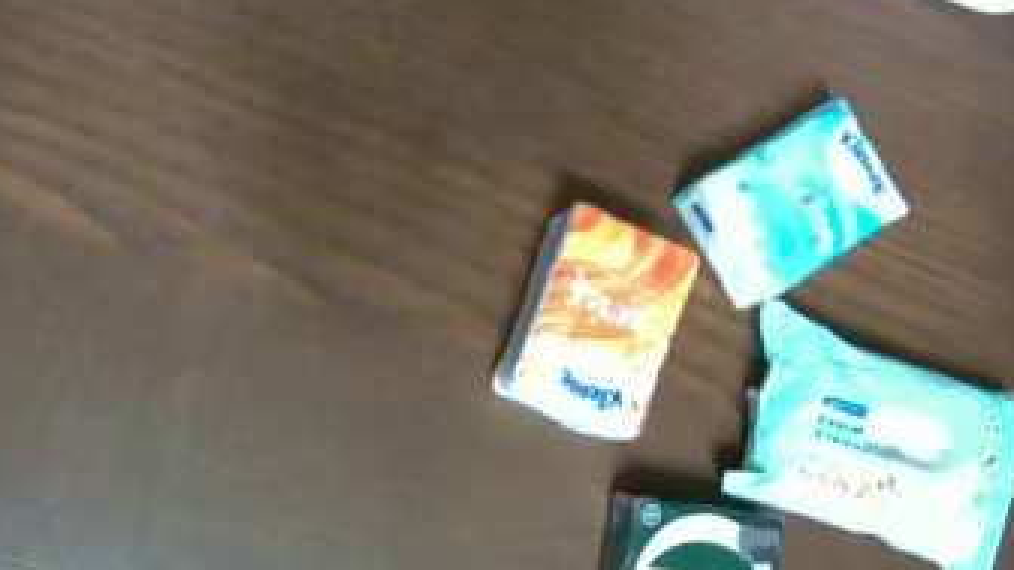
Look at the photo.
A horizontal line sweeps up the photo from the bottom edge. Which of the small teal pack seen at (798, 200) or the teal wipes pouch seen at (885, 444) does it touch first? the teal wipes pouch
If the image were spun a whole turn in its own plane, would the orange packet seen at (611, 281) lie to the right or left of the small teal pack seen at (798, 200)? left
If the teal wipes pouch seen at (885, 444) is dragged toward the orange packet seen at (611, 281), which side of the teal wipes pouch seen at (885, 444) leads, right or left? left
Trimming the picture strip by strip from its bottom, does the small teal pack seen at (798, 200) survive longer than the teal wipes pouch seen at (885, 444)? yes
